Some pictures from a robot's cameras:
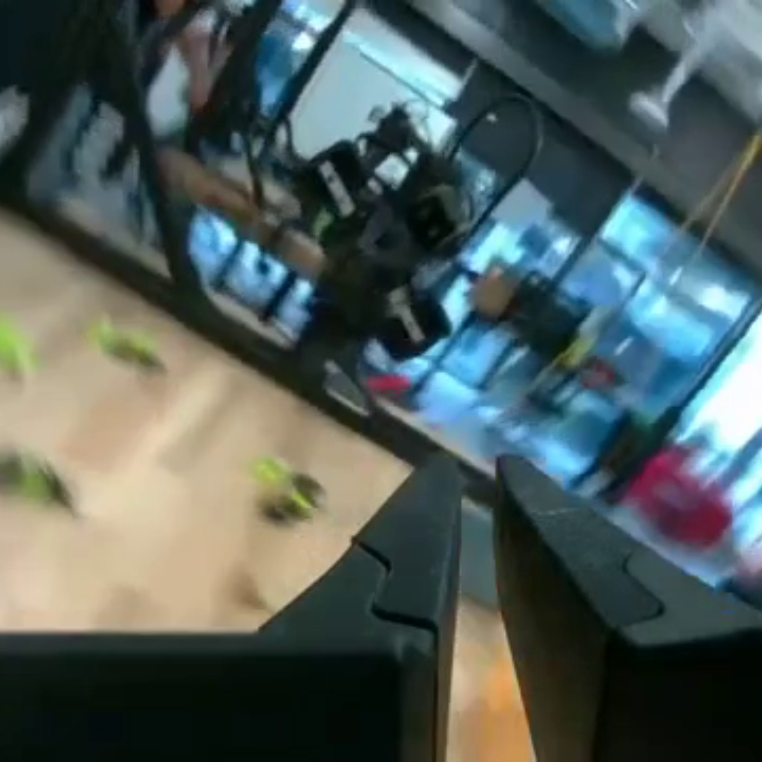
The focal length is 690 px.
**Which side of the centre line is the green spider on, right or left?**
left

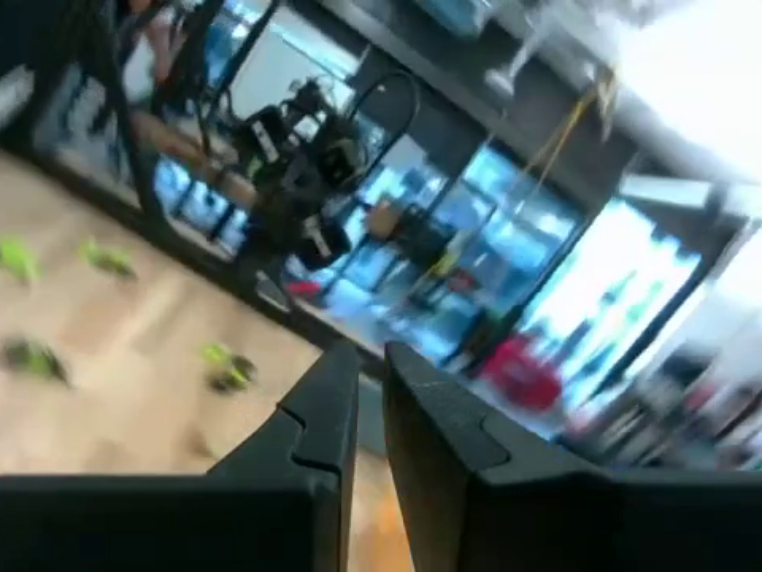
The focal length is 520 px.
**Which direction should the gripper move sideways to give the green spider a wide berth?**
right

